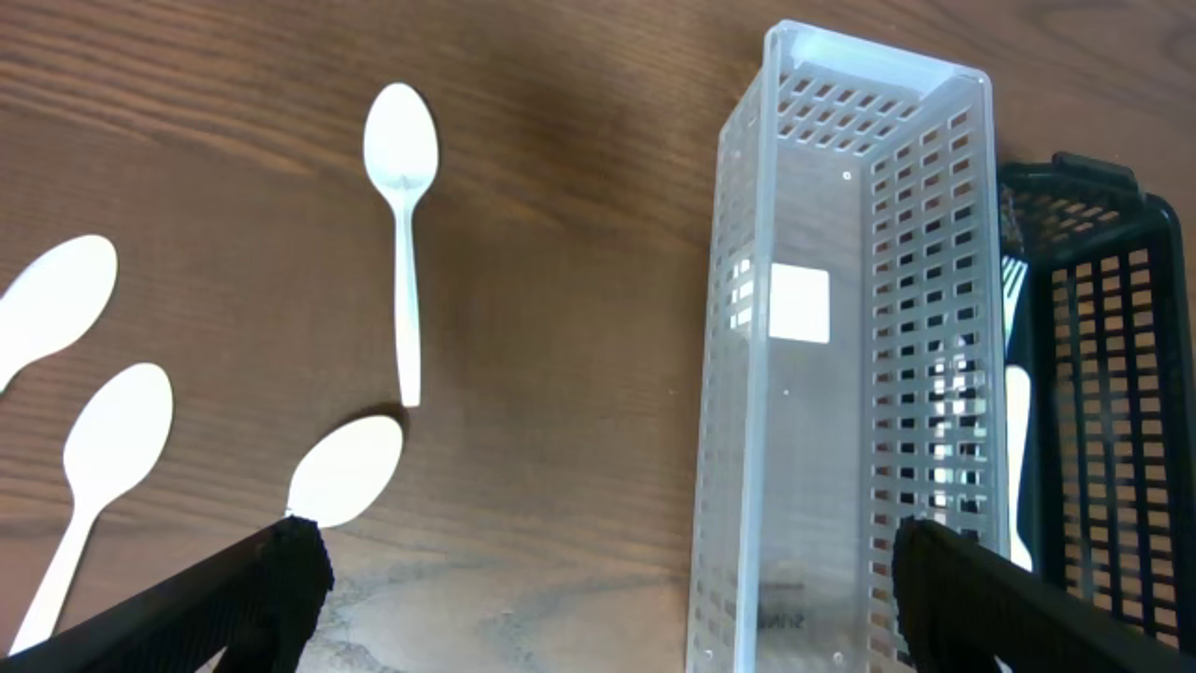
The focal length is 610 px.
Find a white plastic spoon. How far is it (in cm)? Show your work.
Position in the image: (56, 298)
Edges: (23, 273), (73, 341)
Apparent size = sqrt((73 - 23)**2 + (341 - 273)**2) = 84 px
True size ~ 3.9 cm
Distance = focal length * true size / apparent size = 610 * 3.9 / 84 = 28.3 cm
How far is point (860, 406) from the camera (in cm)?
36.7
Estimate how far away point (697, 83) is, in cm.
38.1
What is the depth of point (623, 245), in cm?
35.1
